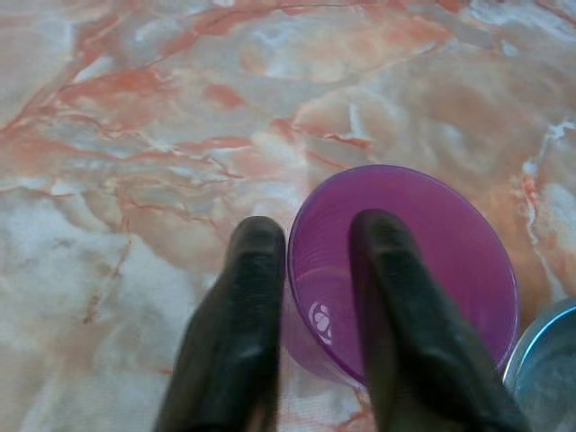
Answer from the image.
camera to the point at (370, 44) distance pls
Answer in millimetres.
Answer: Roughly 297 mm.
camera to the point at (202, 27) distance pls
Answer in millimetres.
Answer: Roughly 271 mm.
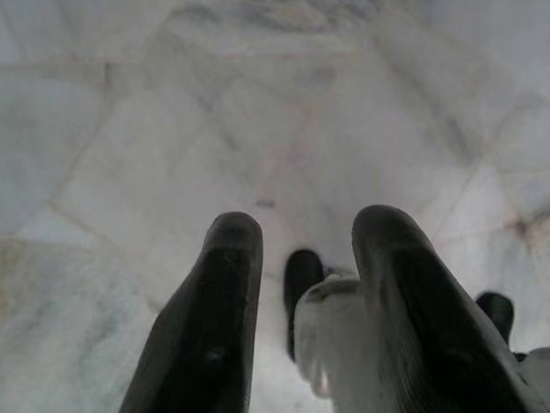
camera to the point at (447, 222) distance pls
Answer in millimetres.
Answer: Roughly 644 mm.
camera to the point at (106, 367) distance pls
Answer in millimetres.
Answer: Roughly 645 mm.
